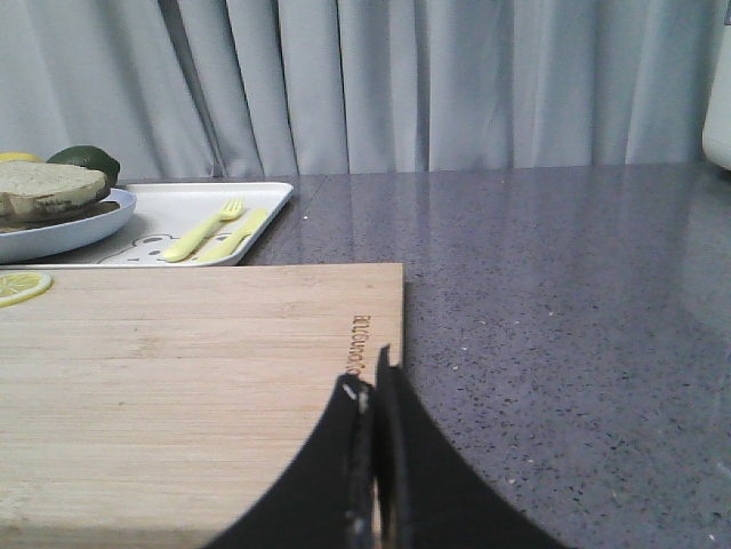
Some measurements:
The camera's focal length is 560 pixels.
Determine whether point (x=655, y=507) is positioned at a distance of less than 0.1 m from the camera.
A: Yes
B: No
B
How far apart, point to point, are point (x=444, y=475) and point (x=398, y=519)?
0.012 m
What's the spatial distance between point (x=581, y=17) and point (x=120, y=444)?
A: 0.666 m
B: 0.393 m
A
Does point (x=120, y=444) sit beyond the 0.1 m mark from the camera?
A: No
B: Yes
B
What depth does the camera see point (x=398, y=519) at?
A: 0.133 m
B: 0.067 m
B
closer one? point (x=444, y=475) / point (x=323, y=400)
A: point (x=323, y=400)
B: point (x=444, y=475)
B
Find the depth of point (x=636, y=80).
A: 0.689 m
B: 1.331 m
A
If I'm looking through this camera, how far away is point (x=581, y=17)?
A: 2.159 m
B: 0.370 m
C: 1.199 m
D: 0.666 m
D
